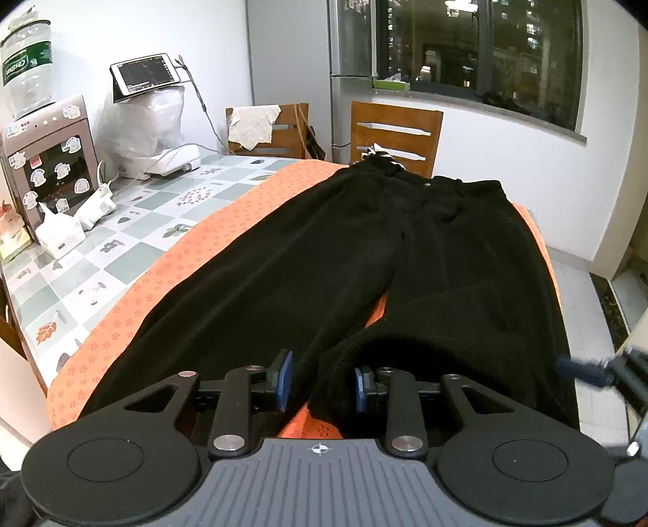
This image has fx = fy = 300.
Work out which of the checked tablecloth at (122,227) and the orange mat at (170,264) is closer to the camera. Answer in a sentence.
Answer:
Depth-wise, of the checked tablecloth at (122,227) and the orange mat at (170,264), the nearer is the orange mat.
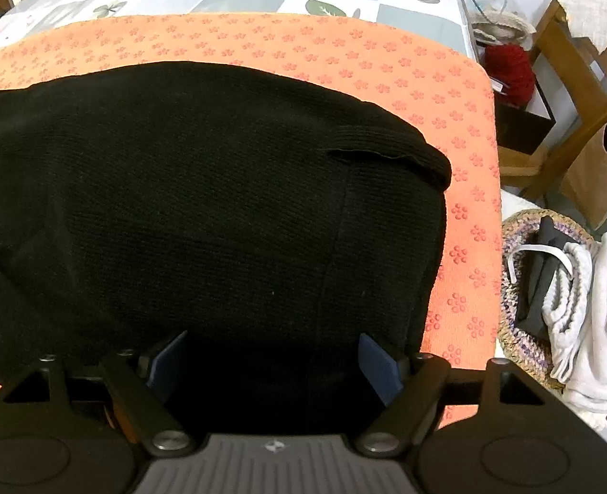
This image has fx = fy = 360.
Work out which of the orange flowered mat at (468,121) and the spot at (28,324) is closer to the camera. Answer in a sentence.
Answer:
Depth-wise, of the orange flowered mat at (468,121) and the spot at (28,324), the nearer is the spot at (28,324).
